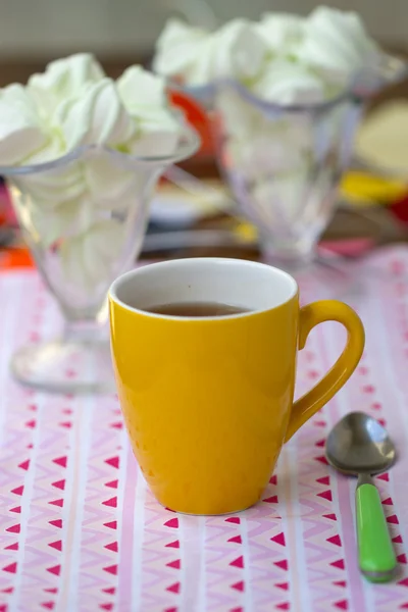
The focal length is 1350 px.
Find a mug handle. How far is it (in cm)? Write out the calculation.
Location: (339, 367)
Edges: (287, 441), (342, 302)
Apparent span = √((342 − 287)² + (441 − 302)²) = 149 px
Real span ≈ 6.5 cm
Depth = focal length × real span ÷ apparent span = 1350 × 6.5 ÷ 149 = 58.9 cm
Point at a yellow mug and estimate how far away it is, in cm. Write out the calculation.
Location: (217, 376)
Edges: (191, 513), (238, 260)
Apparent span = √((238 − 191)² + (513 − 260)²) = 257 px
Real span ≈ 10.7 cm
Depth = focal length × real span ÷ apparent span = 1350 × 10.7 ÷ 257 = 56.2 cm
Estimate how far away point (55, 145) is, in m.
0.67
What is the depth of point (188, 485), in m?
0.57
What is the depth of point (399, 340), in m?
0.76
